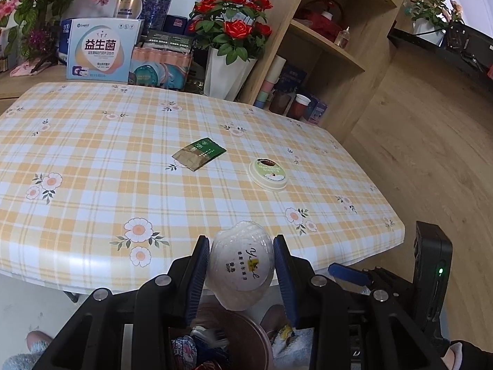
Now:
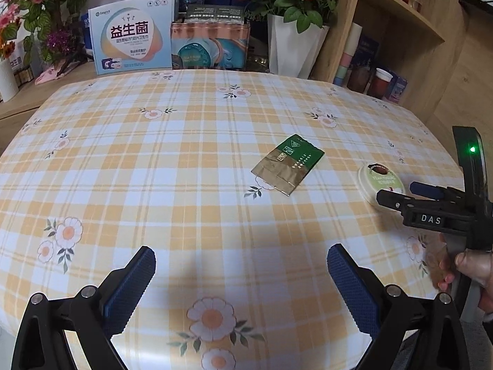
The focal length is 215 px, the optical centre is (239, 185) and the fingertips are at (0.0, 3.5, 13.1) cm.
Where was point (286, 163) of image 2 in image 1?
[195, 153]
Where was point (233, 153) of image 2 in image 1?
[162, 145]
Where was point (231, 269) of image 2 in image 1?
[153, 204]
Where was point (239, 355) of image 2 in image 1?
[153, 252]
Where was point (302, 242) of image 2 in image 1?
[199, 196]
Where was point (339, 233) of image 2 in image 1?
[225, 195]
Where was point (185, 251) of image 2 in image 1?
[126, 193]
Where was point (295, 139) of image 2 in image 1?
[206, 140]
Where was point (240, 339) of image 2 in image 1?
[154, 242]
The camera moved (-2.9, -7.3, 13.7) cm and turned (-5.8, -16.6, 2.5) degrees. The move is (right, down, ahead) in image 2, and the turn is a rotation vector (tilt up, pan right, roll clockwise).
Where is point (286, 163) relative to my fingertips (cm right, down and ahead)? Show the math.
In image 1: (195, 153)
Lens distortion: small
Without the rotation = (195, 153) rotated by (5.8, 16.6, -2.5) degrees = (256, 132)
Disparity in y = 132 − 163 = -31 px
Pixels from centre = 132 − 185 = -53 px
Depth = (focal length × move down − pixels from centre × move ahead) / disparity = (215 × (-7.3) − (-53) × 13.7) / (-31) = (-1569.5 − (-726.1)) / (-31) = -843.4 / (-31) = 27.2 cm
Right of the camera = (x − centre x) × depth / focal length = (286 − 239) × 27.2 / 215 = 5.9 cm
Down from the camera = (y − centre y) × depth / focal length = (163 − 185) × 27.2 / 215 = -2.8 cm
Offset = (right, down, depth) − fingertips = (5.9, -2.8, 27.2) − (0.0, 3.5, 13.1) = (5.9, -6.3, 14.1) cm
Between the fingers? no
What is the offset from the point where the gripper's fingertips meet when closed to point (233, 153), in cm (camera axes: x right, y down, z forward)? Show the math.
In image 1: (162, 145)
Lens distortion: too large to triangulate
Depth by eye ≈ 27.6 cm
Right of the camera = (x − centre x) × depth / focal length = (233 − 239) × 27.6 / 215 = -0.8 cm
Down from the camera = (y − centre y) × depth / focal length = (153 − 185) × 27.6 / 215 = -4.1 cm
Offset = (right, down, depth) − fingertips = (-0.8, -4.1, 27.6) − (0.0, 3.5, 13.1) = (-0.8, -7.6, 14.5) cm
Between the fingers? no
